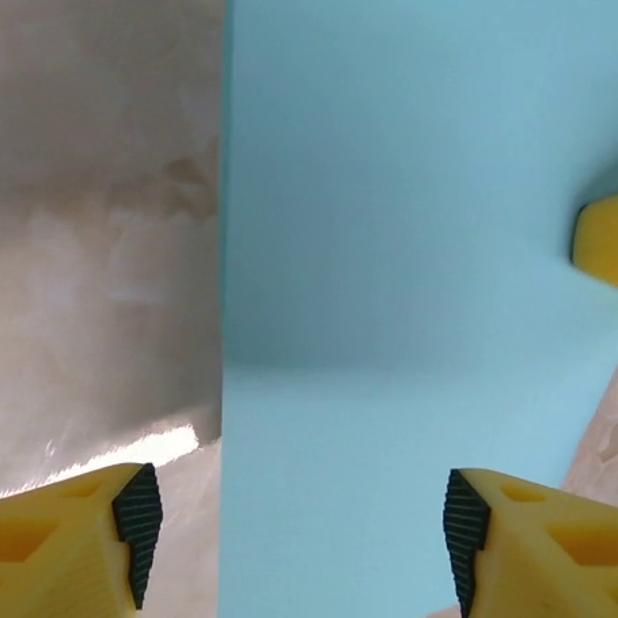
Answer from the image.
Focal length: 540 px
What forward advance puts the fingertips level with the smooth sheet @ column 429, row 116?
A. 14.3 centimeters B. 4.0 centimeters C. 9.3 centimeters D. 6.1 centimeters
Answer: B
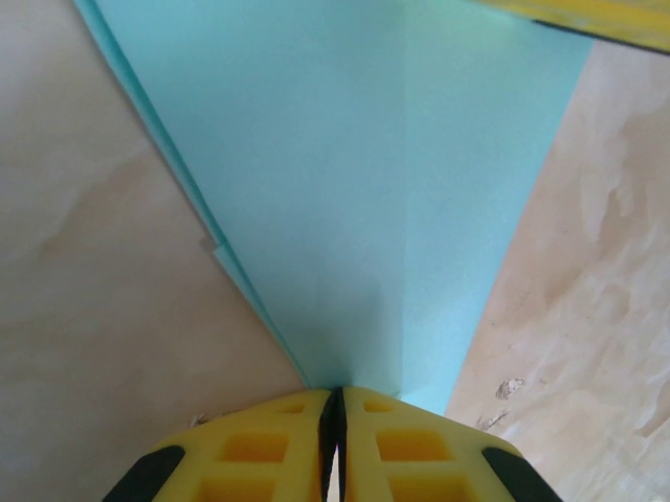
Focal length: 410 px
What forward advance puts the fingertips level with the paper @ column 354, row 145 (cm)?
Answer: 0.9 centimeters
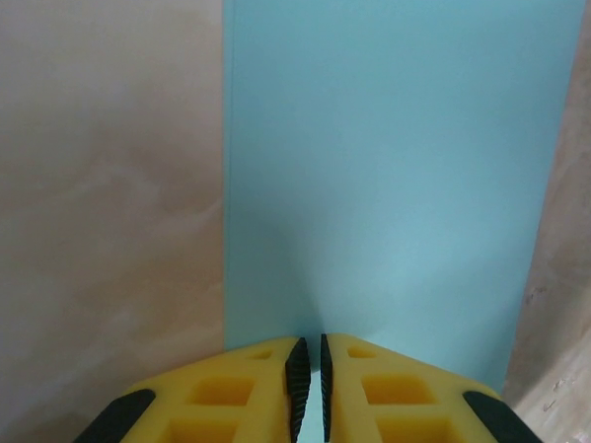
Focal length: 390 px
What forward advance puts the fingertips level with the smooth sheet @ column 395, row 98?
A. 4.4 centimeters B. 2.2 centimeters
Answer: B
